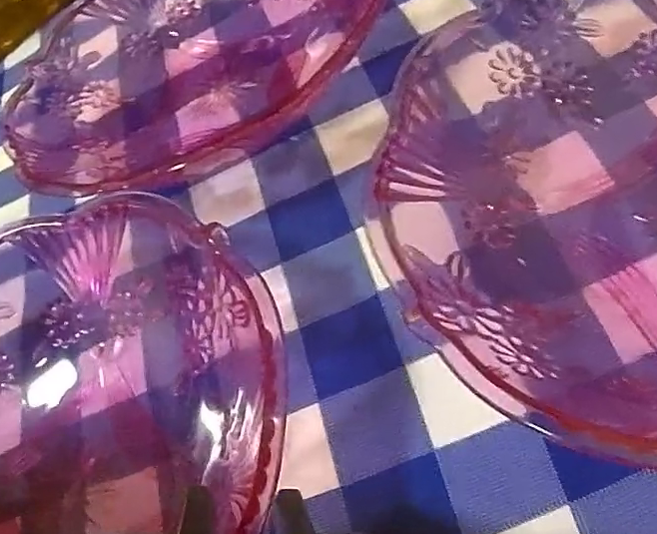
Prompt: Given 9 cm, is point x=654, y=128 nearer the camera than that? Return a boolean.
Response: false

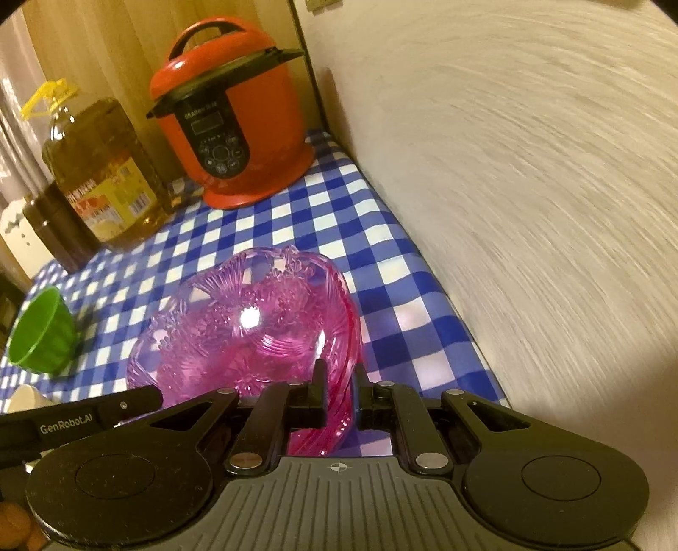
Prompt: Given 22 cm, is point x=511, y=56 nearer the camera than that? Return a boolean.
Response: true

